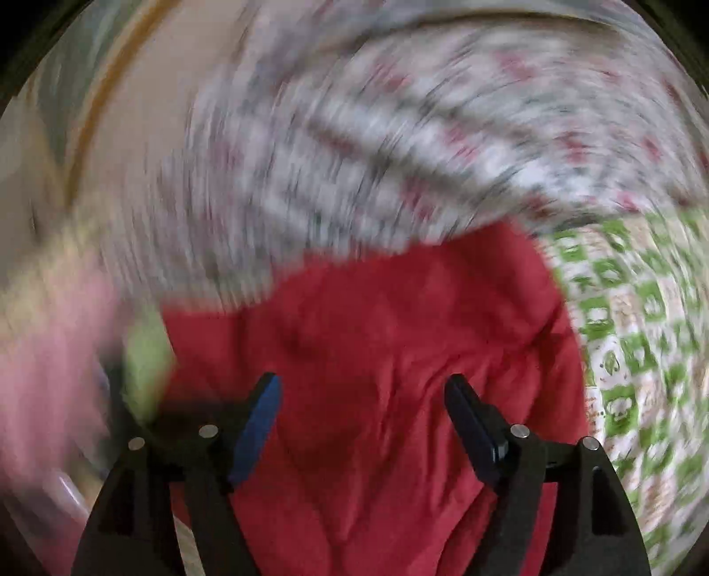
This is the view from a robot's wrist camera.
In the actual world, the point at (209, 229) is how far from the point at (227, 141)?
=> 14 cm.
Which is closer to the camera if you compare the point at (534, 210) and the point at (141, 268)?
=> The point at (534, 210).
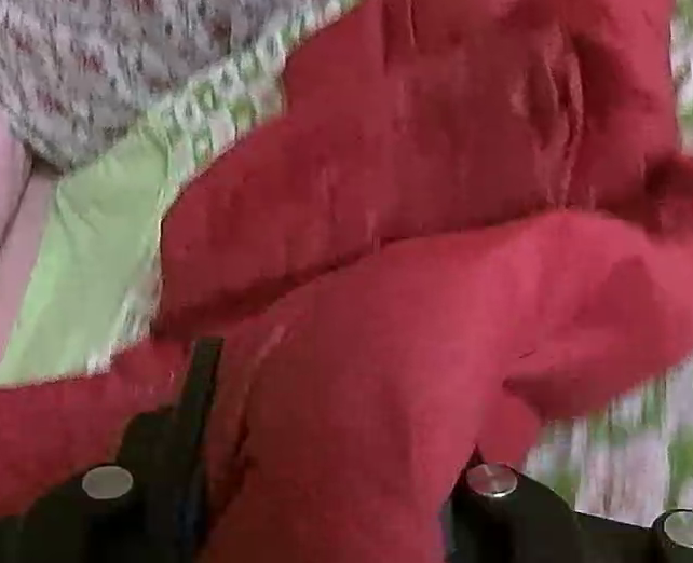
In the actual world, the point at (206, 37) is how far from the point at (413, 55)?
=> 32 cm.
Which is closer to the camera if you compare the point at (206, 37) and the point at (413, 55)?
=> The point at (413, 55).
